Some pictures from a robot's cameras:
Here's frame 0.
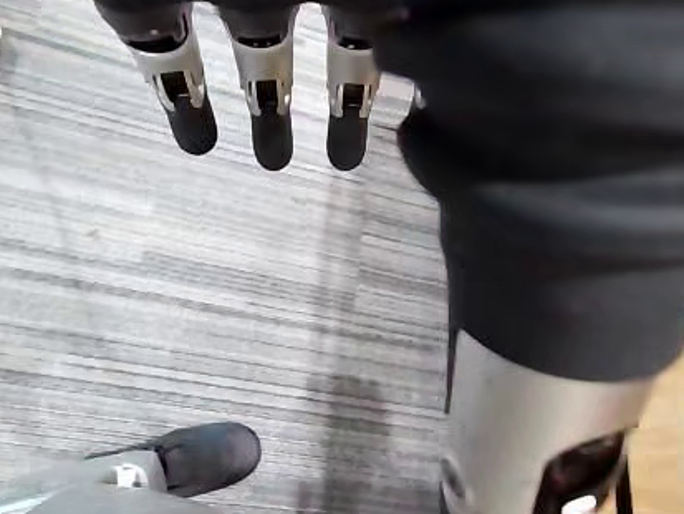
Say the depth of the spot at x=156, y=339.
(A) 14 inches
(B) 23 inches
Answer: (B)
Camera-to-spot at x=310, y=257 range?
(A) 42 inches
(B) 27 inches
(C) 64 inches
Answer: (B)
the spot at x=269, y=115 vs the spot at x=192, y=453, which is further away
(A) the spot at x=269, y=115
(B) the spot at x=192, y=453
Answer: (B)
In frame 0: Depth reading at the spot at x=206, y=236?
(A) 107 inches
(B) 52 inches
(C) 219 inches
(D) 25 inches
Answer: (D)
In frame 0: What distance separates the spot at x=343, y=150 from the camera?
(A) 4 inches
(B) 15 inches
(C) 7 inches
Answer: (C)
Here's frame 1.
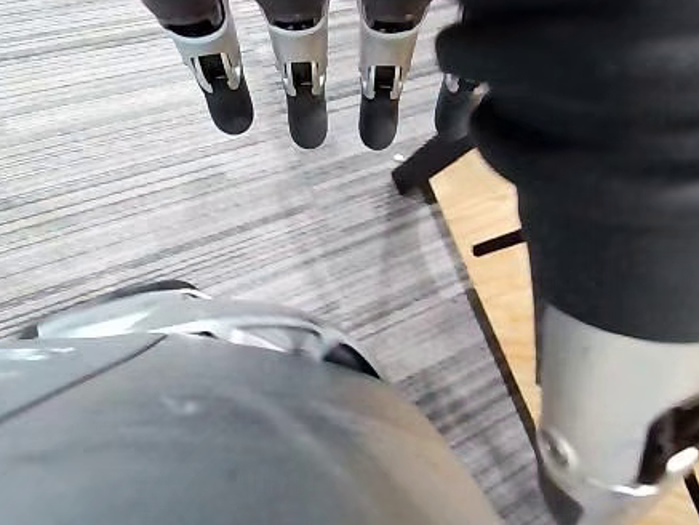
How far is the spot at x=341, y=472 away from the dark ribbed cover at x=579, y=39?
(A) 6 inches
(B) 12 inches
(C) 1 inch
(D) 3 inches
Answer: (A)
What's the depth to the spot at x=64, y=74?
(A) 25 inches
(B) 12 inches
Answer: (A)
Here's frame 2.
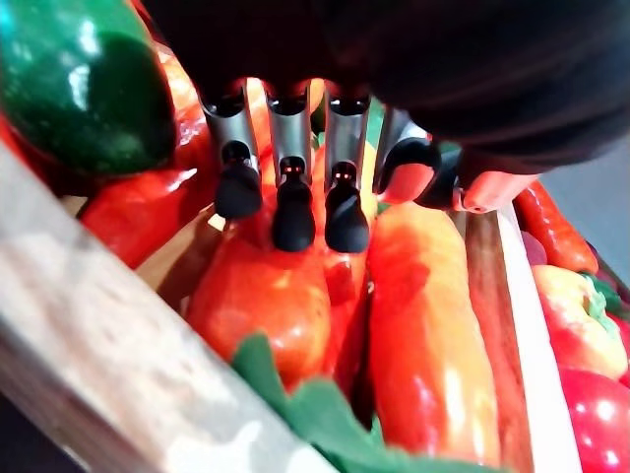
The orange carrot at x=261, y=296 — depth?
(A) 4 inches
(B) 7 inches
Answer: (A)
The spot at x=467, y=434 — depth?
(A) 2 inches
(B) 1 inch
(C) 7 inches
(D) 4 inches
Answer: (D)
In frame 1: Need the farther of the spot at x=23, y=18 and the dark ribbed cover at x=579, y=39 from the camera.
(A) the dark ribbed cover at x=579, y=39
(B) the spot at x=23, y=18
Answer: (B)
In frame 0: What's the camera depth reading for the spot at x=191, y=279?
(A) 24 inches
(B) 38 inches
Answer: (A)
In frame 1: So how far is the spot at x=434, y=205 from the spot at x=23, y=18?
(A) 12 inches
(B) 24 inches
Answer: (B)
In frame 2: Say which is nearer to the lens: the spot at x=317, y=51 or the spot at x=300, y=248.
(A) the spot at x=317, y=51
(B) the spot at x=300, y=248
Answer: (A)
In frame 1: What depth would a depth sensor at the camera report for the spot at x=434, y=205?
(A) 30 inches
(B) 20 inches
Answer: (A)
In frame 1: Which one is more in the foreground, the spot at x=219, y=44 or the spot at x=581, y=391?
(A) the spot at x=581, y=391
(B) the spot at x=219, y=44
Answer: (A)
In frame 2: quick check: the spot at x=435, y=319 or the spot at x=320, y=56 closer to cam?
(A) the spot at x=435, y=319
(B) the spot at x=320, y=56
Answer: (B)
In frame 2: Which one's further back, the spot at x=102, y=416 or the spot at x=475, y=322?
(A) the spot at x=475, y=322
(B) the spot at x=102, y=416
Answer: (A)
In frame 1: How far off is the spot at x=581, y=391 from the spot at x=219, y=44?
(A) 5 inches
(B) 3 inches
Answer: (A)
